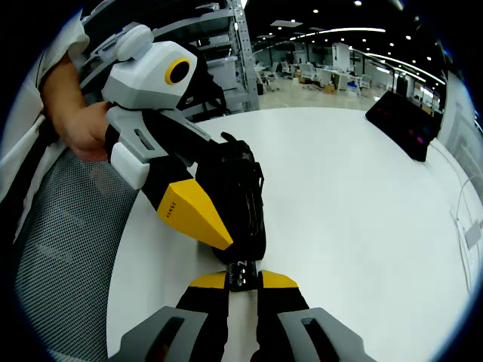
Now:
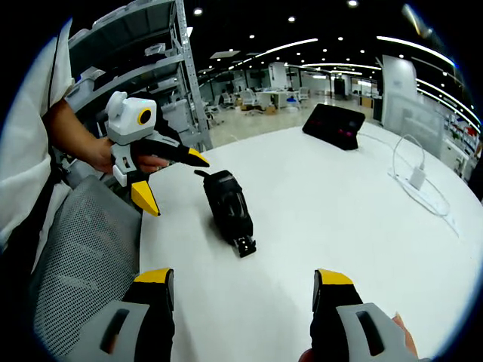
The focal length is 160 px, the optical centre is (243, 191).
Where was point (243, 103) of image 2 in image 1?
[302, 76]
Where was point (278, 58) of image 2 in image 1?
[342, 39]
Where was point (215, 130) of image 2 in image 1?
[268, 95]
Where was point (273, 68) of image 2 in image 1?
[337, 48]
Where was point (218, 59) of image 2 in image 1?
[279, 28]
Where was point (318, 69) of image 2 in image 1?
[383, 61]
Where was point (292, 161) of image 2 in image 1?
[350, 151]
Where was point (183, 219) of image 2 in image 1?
hidden
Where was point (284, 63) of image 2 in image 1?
[349, 46]
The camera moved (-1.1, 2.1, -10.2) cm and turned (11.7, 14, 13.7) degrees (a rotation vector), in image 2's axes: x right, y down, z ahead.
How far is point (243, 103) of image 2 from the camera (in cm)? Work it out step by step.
Same point in image 1: (302, 76)
Lens distortion: too large to triangulate
Depth ≈ 417.5 cm
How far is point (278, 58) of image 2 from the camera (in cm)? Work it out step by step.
Same point in image 1: (342, 39)
Lens distortion: too large to triangulate
Depth ≈ 441.4 cm
